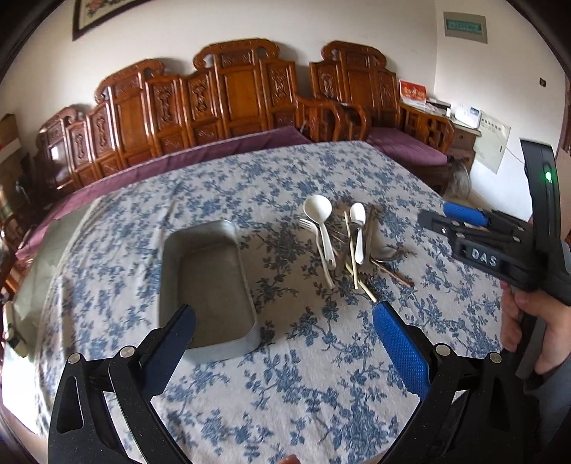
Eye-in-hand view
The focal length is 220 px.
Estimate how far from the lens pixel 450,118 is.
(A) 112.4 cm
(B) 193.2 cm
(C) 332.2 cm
A
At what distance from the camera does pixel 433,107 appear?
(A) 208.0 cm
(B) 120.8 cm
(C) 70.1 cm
B
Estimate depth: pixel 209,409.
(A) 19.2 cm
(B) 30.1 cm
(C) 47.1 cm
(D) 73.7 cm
A
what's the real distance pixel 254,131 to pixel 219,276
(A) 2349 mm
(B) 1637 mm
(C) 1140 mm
C
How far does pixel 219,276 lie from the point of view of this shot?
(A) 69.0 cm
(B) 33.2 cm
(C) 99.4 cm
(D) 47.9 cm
B
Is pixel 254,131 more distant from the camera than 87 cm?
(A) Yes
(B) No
A
